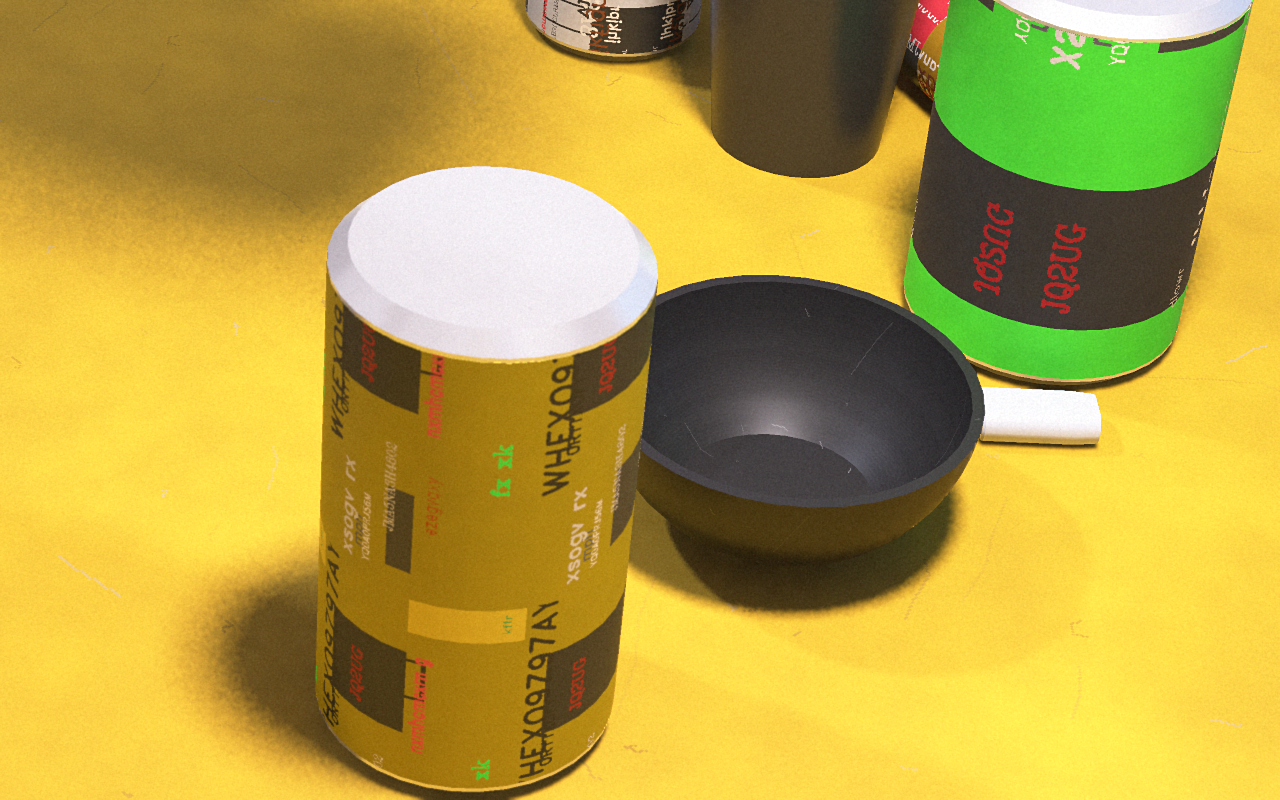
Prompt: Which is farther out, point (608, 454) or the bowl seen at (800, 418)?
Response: The bowl seen at (800, 418)

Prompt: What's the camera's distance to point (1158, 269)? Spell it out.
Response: Thirty inches

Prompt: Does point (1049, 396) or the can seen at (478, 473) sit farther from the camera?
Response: Point (1049, 396)

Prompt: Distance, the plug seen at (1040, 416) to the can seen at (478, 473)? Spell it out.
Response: Eight inches

